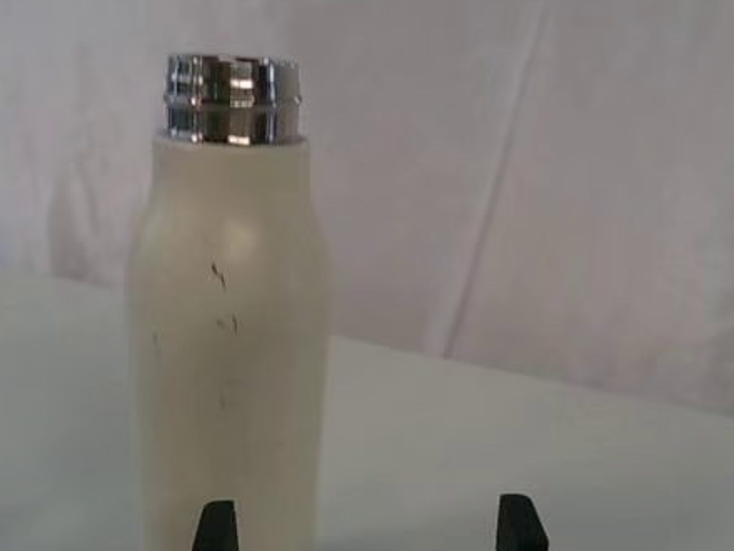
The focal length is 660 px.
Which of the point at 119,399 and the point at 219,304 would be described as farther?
the point at 119,399

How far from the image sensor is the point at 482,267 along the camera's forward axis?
55.7cm

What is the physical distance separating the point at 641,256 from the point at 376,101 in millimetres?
244

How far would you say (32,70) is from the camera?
63.1 cm

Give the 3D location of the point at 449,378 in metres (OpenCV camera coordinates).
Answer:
(0.063, 0.079, 0.505)

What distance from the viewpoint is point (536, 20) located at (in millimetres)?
494

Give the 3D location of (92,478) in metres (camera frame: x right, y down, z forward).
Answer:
(-0.152, 0.112, 0.352)

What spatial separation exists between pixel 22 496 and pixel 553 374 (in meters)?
0.41

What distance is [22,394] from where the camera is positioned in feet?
1.39

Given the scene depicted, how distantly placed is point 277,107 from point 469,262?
389mm

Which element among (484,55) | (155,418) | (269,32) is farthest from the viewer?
(269,32)

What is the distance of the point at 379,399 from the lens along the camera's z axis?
1.521 ft

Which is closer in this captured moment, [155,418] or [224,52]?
[155,418]

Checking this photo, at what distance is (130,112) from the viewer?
61.4 cm

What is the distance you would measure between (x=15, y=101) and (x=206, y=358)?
58.1 cm

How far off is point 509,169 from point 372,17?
16.1cm

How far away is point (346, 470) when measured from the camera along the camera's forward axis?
382 mm

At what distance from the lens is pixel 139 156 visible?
625mm

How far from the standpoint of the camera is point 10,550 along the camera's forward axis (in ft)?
0.97

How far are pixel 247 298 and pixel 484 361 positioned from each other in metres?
0.42

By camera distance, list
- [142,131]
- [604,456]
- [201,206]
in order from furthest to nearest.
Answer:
[142,131]
[604,456]
[201,206]

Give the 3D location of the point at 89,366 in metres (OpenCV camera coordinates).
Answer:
(-0.202, 0.066, 0.467)

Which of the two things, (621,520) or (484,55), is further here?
(484,55)
